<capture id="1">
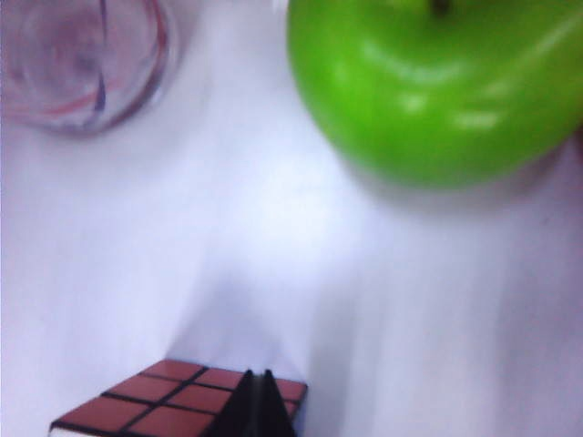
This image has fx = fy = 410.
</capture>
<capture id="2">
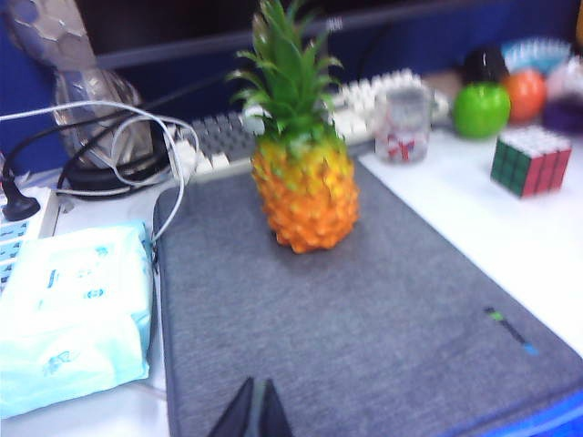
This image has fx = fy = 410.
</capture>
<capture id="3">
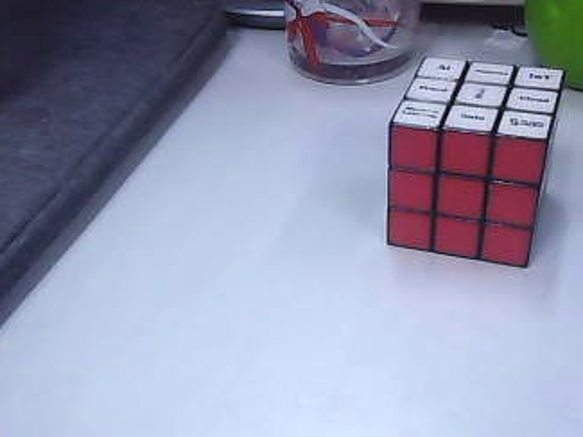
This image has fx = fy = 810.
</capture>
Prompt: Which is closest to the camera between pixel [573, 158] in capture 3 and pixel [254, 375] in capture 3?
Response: pixel [254, 375] in capture 3

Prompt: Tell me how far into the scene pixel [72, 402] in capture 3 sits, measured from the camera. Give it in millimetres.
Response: 273

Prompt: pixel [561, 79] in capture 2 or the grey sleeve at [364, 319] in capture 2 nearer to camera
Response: grey sleeve at [364, 319] in capture 2

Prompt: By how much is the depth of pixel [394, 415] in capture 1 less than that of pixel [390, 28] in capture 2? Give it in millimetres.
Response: 582

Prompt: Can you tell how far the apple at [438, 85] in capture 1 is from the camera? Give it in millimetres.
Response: 87

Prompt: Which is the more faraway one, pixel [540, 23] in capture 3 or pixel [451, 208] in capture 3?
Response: pixel [540, 23] in capture 3

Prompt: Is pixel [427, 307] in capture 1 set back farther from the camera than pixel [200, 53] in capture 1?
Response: Nope.

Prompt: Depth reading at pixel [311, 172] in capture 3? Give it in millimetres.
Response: 386

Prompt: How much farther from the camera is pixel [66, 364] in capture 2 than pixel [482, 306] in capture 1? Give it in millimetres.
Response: 150

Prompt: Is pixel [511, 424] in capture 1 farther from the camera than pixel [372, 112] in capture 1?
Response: Yep.

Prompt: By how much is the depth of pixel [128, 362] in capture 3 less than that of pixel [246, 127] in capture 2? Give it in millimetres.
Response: 333

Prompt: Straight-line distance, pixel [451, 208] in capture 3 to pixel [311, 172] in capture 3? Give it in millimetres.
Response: 90

